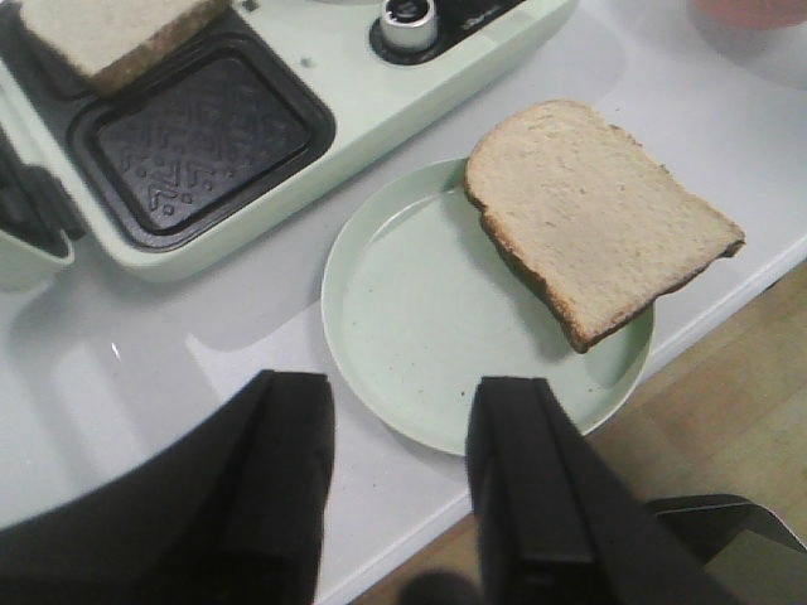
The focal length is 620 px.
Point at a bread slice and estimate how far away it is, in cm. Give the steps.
Location: (593, 219)
Edge pixels: (523, 112), (661, 294)
Size in the image = √((661 - 523)² + (294 - 112)²) = 228 px
Actual size ≈ 13.4 cm
Depth = focal length · actual size / size in the image = 620 · 13.4 / 228 = 36.4 cm
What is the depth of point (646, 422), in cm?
110.3
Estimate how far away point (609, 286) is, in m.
0.325
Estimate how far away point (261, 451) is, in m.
0.090
